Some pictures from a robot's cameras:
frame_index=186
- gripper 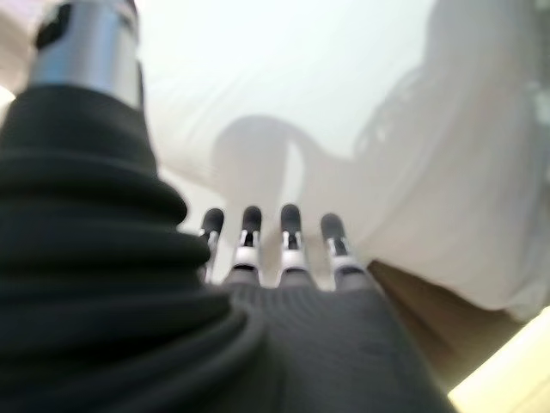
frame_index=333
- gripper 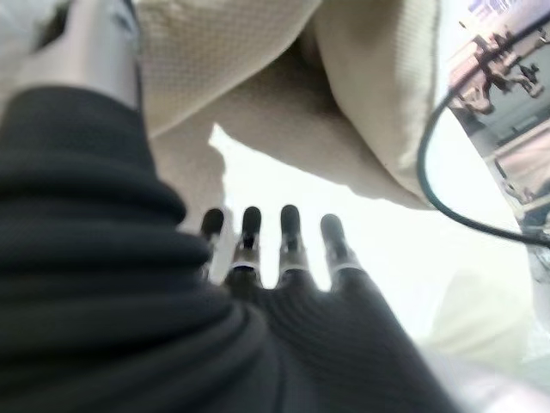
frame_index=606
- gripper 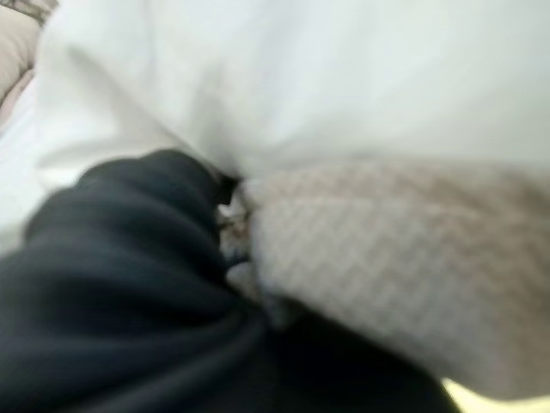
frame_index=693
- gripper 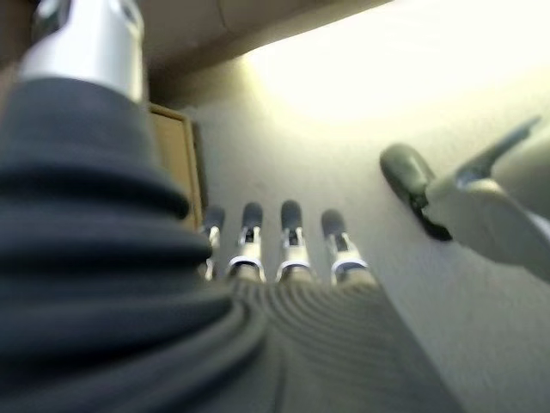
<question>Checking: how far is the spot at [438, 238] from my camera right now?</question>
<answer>16.1 in.</answer>
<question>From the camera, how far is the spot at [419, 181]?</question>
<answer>15.4 in.</answer>
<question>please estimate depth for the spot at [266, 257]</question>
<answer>20.3 in.</answer>
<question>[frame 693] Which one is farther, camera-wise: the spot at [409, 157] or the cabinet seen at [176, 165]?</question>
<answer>The cabinet seen at [176, 165].</answer>
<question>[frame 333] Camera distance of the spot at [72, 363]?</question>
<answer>1.9 in.</answer>
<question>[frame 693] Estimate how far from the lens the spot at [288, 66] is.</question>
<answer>18.7 in.</answer>
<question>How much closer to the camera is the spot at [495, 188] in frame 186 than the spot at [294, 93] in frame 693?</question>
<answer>10.5 in.</answer>
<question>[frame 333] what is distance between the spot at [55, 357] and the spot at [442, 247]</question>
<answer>18.8 in.</answer>
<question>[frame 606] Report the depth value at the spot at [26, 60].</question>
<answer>20.3 in.</answer>
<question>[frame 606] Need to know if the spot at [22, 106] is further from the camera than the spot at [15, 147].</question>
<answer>Yes.</answer>
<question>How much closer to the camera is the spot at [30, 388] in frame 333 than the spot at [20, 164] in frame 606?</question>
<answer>11.0 in.</answer>
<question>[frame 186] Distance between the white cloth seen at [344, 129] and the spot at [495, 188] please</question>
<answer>5.2 in.</answer>
